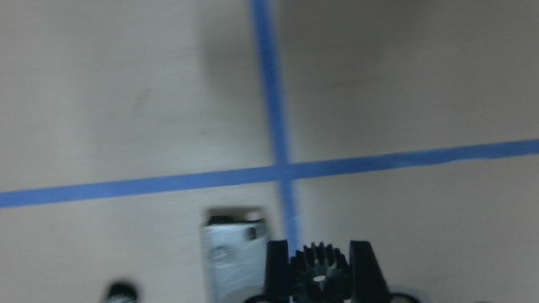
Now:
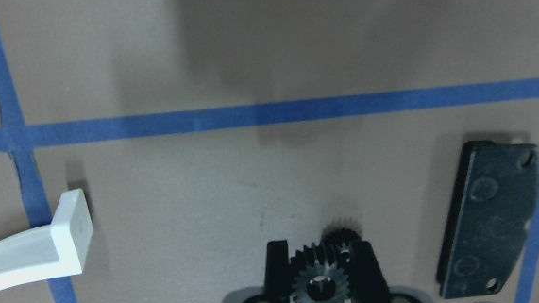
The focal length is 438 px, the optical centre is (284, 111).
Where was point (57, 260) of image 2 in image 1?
out of view
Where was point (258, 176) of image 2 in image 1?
[35, 242]
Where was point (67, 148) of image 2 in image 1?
out of view
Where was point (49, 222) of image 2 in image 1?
out of view
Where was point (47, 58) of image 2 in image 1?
out of view
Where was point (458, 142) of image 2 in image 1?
[199, 217]
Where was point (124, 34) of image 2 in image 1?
out of view
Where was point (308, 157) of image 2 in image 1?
[73, 228]
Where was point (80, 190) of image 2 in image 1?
out of view
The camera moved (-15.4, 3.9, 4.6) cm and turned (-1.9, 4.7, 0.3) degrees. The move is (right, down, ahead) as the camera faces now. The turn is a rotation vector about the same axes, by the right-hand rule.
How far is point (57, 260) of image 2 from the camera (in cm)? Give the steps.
Same point in image 1: out of view, so can't triangulate
Depth ≈ 17.2 cm
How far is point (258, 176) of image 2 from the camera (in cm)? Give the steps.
Same point in image 1: (35, 242)
Lens distortion: small
Corrected for the turn = (35, 242) rotated by (1.9, -4.7, -0.3) degrees = (-12, 234)
Disparity in x = -12 - 258 = -270 px
Pixels from centre = -12 - 284 = -296 px
Depth = (focal length * move right - pixels from centre * move ahead) / disparity = (438 * (-15.4) - (-296) * 4.6) / (-270) = (-6745.2 - (-1361.6)) / (-270) = -5383.6 / (-270) = 19.9 cm
